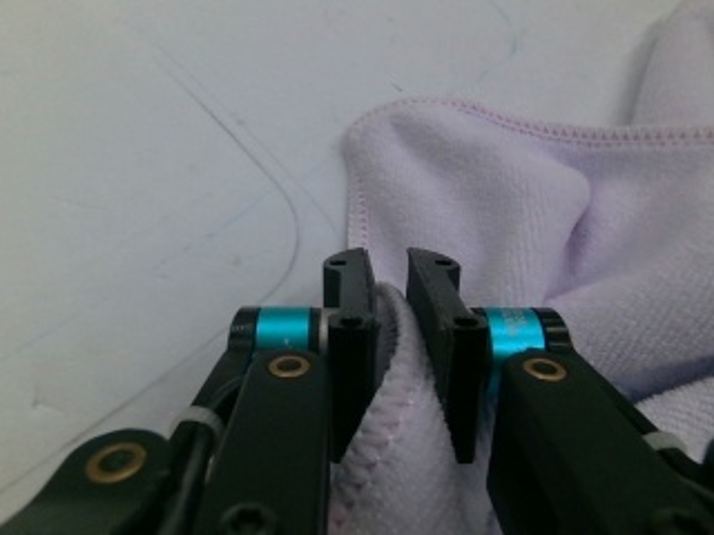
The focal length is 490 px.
nearer of the surface at (257, 117) and the surface at (344, 264): surface at (344, 264)
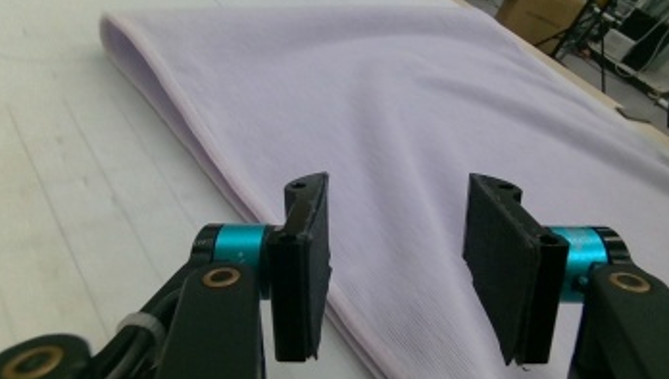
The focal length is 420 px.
nearer of the surface at (664, 22) and the surface at (262, 126): surface at (262, 126)
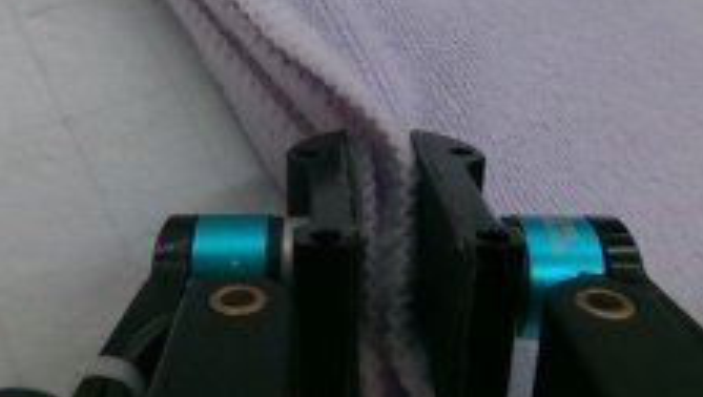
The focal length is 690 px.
nearer of the surface at (193, 127) and the surface at (562, 304): surface at (562, 304)
